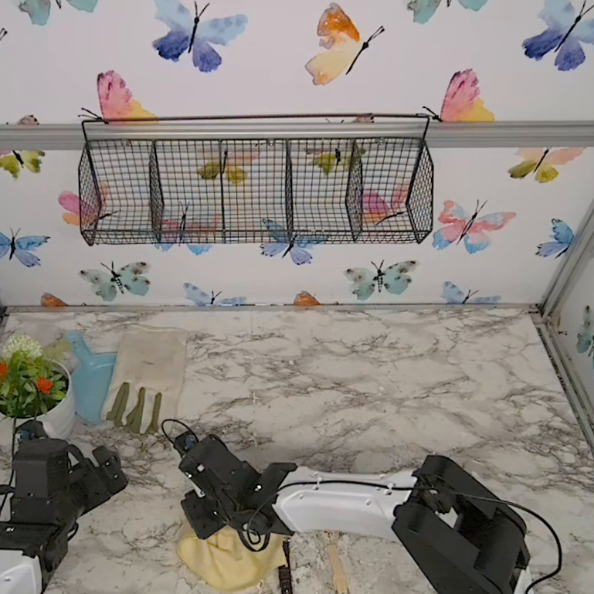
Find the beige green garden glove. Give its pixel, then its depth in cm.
(151, 361), 111.9 cm
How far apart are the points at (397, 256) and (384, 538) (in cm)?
73.8
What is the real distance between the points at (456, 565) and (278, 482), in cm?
23.3
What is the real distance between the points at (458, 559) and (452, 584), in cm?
2.8
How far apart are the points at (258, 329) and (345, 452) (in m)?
0.329
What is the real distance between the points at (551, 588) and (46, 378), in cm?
83.9
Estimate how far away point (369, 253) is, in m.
1.172
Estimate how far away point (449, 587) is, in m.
0.534
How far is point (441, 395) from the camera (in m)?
1.095
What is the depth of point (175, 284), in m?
1.230
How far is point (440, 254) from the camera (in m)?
1.169
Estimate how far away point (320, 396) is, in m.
1.095
